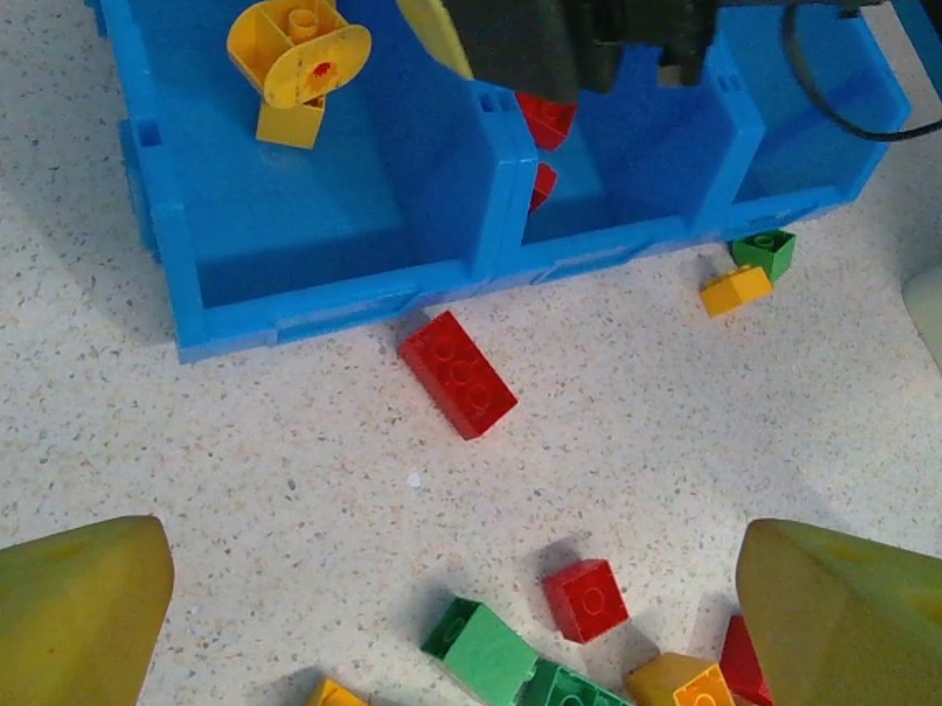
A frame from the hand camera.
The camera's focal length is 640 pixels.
- the blue tray near [282, 244] offset left or right (centimeters): 9.3 to the left
- L/R offset to the yellow-orange lego near [748, 284] (centimeters): 19.7 to the right
- jaw tip to the red lego near [444, 358] distance (centimeters): 25.2
